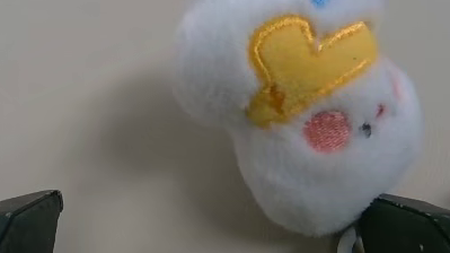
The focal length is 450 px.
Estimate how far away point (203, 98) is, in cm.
9.2
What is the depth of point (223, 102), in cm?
9.0
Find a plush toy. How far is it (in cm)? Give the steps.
Pixel: (302, 76)
Endpoints: (228, 131), (381, 11)
Size in the image = √((381 − 228)² + (131 − 11)²) = 194 px
Actual size ≈ 3.9 cm
Depth = focal length × actual size ÷ size in the image = 450 × 3.9 ÷ 194 = 9.0 cm
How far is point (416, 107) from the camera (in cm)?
9.2
